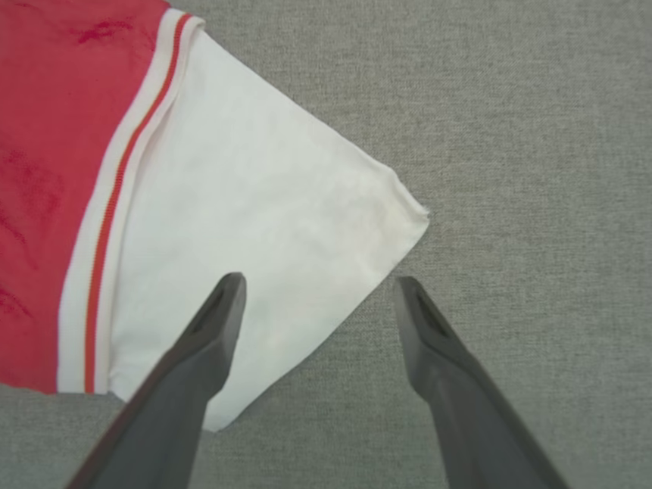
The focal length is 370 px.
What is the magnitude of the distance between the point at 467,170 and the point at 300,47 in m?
0.087

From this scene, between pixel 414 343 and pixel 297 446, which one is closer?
pixel 414 343

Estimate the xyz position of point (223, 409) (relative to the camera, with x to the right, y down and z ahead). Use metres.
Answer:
(-0.040, 0.065, 0.142)

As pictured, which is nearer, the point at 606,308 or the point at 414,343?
the point at 414,343

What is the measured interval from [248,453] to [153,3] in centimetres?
19.1

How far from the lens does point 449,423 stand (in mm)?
71

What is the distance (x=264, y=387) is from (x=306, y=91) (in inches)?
4.76

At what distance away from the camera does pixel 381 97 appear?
0.154m

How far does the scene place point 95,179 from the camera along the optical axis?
0.472 feet

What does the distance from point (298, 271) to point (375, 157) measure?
0.055 m

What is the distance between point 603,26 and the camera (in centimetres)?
16.2

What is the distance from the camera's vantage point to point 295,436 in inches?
5.58

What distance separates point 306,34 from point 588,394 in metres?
0.181

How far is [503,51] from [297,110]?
9.0 cm

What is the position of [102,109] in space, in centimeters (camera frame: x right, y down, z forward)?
(-9.4, -5.7, 15.0)

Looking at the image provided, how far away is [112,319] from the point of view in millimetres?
141

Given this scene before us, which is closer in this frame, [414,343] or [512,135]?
[414,343]

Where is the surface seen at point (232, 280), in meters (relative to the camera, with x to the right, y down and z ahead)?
(-0.025, 0.010, 0.099)

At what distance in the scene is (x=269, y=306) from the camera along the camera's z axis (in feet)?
0.470

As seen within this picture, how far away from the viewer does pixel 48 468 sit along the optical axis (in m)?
0.142

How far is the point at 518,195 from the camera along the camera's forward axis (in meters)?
0.149
